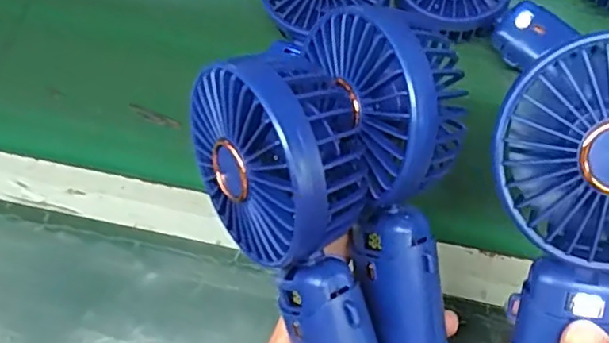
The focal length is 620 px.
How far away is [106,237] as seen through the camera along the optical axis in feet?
1.341

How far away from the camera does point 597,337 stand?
223 mm

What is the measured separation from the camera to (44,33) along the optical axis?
0.536 metres

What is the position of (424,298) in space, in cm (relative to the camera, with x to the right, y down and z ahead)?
(5.5, 5.7, 27.6)

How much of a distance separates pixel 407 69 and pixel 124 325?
245mm

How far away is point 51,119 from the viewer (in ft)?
1.834

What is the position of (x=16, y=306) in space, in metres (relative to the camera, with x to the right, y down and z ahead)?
(-0.165, 0.079, 0.406)

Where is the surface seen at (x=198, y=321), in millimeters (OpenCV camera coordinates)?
(-58, 88, 386)

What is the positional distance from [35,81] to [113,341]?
25.9cm

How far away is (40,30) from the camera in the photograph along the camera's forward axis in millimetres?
536

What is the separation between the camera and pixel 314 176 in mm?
235

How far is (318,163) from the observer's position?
235 millimetres

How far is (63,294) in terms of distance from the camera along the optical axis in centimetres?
40.2

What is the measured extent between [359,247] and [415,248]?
31mm

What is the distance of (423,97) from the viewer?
240mm
